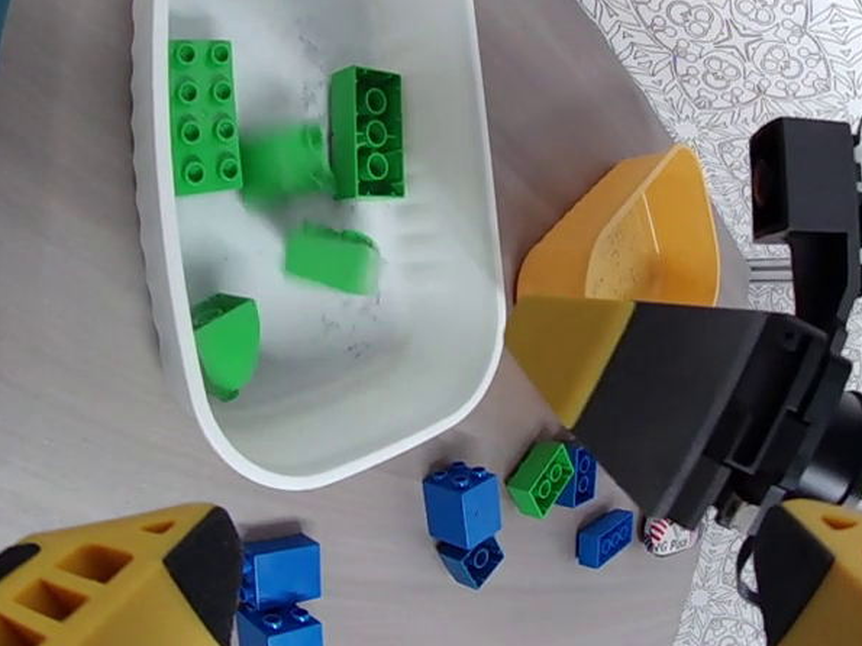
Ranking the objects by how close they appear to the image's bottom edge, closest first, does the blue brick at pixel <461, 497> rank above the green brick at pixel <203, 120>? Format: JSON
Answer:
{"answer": "yes"}
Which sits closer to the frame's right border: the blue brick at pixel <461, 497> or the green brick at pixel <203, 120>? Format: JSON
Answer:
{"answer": "the blue brick"}
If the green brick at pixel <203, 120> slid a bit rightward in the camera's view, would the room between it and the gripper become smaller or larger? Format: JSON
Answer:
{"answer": "smaller"}
